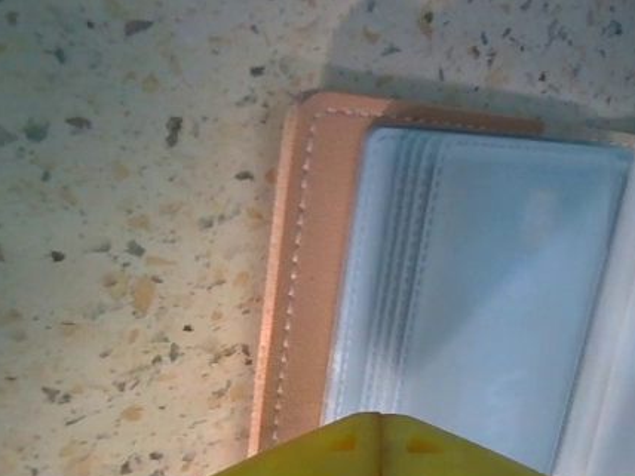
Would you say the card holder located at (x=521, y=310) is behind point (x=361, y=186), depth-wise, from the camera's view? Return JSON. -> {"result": true}
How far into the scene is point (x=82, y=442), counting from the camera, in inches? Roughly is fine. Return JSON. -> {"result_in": 4}
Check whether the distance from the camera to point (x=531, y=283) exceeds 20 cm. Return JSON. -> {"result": false}
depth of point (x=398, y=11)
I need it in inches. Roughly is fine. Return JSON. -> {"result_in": 4}
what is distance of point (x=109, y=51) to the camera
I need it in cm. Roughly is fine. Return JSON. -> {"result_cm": 8}
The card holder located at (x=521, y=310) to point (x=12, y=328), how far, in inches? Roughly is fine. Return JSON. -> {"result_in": 3}
